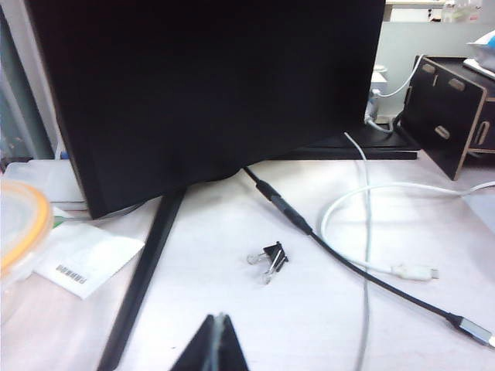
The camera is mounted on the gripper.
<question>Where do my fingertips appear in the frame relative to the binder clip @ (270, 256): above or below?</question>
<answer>below</answer>
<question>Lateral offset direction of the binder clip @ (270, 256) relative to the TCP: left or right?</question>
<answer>right</answer>
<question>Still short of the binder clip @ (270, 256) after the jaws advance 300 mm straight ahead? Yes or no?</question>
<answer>no</answer>
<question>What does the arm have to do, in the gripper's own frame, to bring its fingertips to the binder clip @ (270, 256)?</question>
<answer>right 22 mm, down 123 mm, forward 174 mm</answer>
